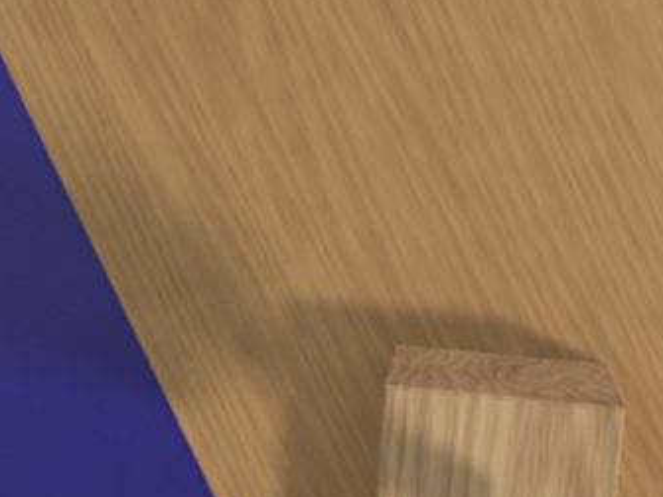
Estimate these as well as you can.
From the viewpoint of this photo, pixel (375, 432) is 8.3 in away.
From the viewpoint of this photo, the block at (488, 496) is 7.1 in away.
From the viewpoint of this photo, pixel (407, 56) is 7.7 in away.
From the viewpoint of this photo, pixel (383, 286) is 8.1 in away.
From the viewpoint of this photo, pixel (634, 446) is 8.0 in away.
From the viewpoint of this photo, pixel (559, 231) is 7.8 in away.
